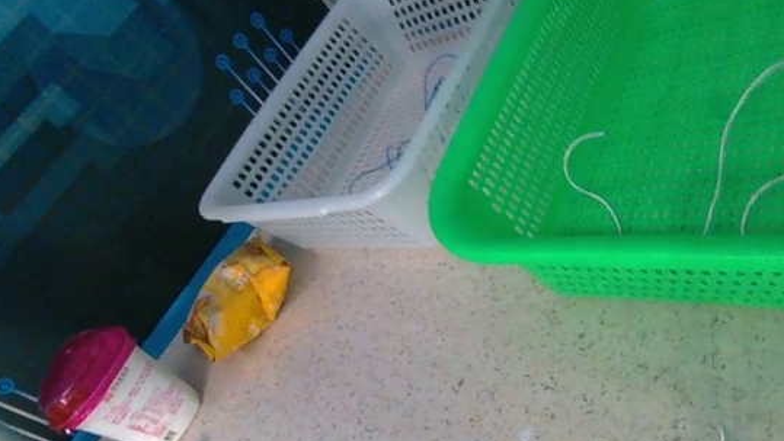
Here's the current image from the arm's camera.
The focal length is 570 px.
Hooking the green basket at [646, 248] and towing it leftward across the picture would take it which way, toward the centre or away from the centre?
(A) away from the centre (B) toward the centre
(B) toward the centre
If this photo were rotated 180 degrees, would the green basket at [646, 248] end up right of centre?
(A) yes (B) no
(B) no
